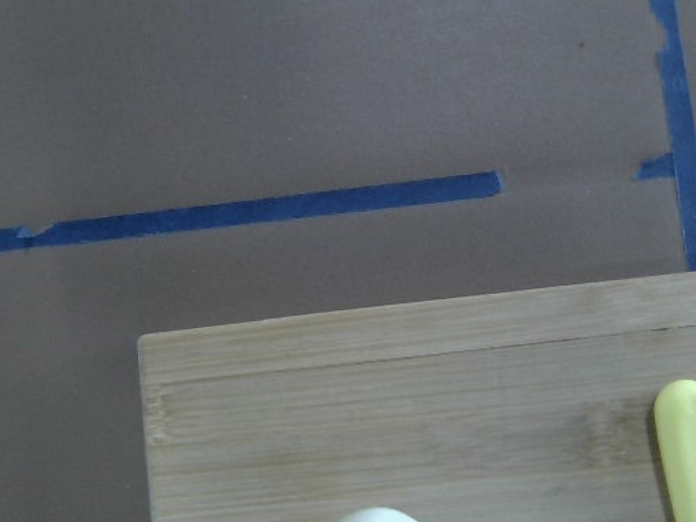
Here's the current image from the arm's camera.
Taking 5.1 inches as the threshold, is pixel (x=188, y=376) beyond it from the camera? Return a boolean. True
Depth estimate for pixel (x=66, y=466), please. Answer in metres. 0.254 metres.
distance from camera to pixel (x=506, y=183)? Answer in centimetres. 25.8 centimetres.
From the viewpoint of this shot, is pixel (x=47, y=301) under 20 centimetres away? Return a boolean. False
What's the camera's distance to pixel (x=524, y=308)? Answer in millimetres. 237 millimetres.
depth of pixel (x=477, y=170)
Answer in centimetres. 25.9 centimetres.
